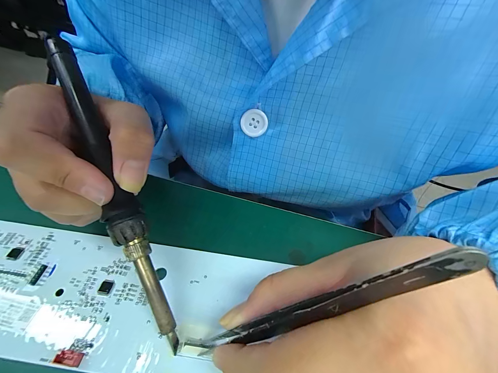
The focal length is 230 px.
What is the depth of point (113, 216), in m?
0.118
